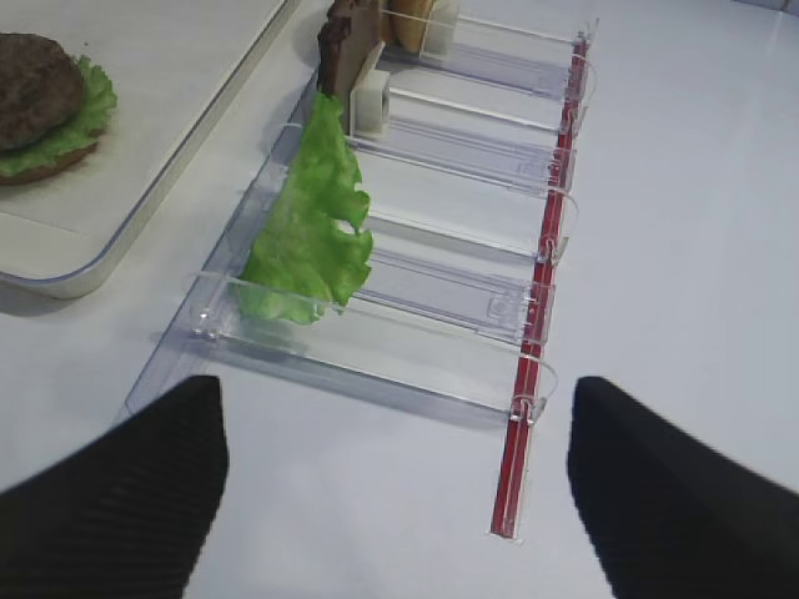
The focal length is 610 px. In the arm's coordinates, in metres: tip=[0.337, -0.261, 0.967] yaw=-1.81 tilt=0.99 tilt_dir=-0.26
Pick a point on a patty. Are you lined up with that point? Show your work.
Patty: at (40, 77)
Where the gripper would land if lowered vertically: (386, 568)
Gap right in the image ~ -0.204 m
Gap up in the image ~ 0.252 m
Image right, in the arm's axes = (cos(yaw), sin(yaw)) = (cos(-1.81), sin(-1.81)) = (-0.237, -0.972)
Image up, in the arm's axes = (-sin(yaw), cos(yaw)) = (0.972, -0.237)
Move = gap right * image right + gap up * image up = -0.204 * (-0.237, -0.972) + 0.252 * (0.972, -0.237) = (0.293, 0.139) m
Target = tip + move = (0.337, -0.261) + (0.293, 0.139) = (0.630, -0.122) m
Distance to move = sqrt(0.293**2 + 0.139**2) = 0.324 m
Lined up (within 0.02 m)? 0.324 >= 0.02, so no
